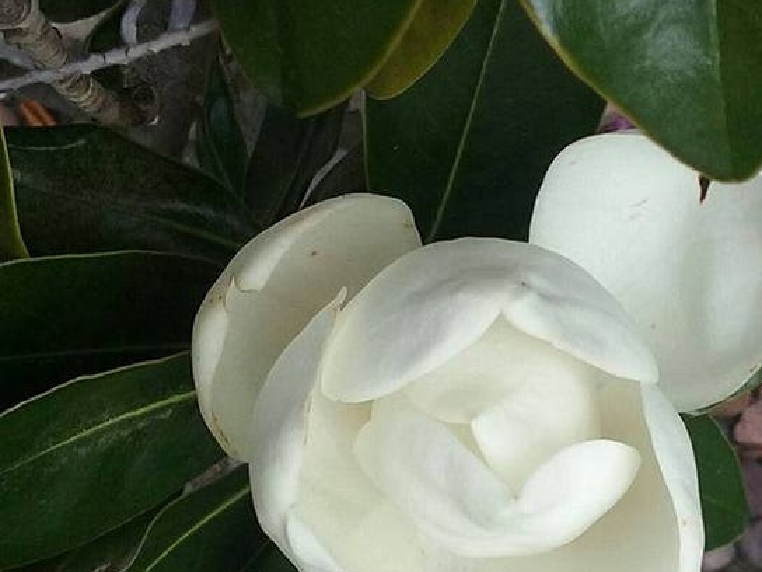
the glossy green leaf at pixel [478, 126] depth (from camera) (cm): 66
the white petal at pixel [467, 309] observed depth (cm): 53
